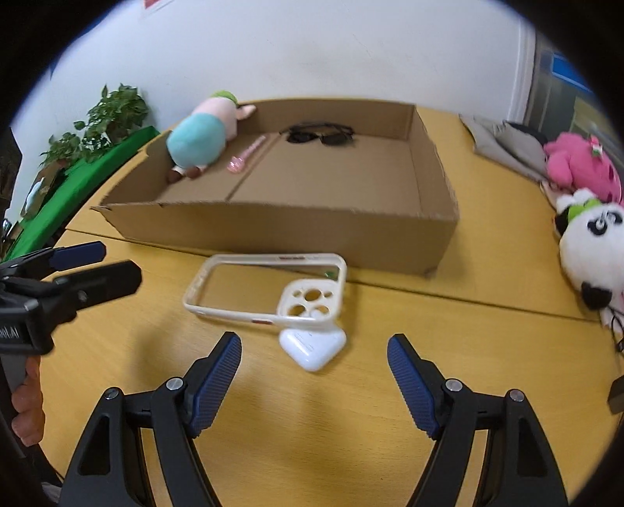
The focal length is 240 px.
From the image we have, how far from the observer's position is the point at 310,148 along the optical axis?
1.297ft

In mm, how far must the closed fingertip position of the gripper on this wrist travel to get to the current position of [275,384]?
76

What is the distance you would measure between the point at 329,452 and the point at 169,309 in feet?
0.671

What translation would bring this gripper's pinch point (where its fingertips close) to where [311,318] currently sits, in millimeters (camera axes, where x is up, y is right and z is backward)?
(1, -3, -41)

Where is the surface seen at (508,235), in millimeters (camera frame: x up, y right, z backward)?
(48, 273, -253)

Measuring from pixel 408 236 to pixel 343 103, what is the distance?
1.164 feet

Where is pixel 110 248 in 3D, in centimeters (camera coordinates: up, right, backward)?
(3.5, -33.9, -29.0)

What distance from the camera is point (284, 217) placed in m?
0.186

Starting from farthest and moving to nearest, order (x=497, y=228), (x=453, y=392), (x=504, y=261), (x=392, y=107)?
(x=392, y=107)
(x=497, y=228)
(x=504, y=261)
(x=453, y=392)

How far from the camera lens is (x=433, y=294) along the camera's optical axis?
8.31 inches

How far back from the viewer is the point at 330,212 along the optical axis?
0.564 feet

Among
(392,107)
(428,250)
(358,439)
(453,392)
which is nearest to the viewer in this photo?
(453,392)

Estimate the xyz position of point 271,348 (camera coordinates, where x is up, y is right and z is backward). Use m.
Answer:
(-0.066, -0.036, -0.191)

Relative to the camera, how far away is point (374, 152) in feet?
1.236

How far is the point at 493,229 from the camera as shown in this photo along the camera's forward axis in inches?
10.24

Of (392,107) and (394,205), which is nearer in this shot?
(394,205)

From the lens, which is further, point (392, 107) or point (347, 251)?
point (392, 107)

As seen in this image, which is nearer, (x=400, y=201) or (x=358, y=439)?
(x=358, y=439)

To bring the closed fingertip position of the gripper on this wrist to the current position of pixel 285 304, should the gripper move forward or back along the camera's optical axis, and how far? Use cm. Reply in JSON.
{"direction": "forward", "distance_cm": 6.5}

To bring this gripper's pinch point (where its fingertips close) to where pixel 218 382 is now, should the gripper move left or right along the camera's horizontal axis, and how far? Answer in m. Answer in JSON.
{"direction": "left", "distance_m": 0.040}

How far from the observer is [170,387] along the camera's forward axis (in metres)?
0.066

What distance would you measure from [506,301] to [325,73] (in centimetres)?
88.7

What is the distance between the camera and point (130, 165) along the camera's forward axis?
513 mm

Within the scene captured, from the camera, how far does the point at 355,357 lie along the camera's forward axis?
0.182 metres

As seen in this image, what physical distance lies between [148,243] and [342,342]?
0.295 m

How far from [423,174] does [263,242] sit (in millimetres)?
226

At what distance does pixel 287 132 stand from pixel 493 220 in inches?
16.80
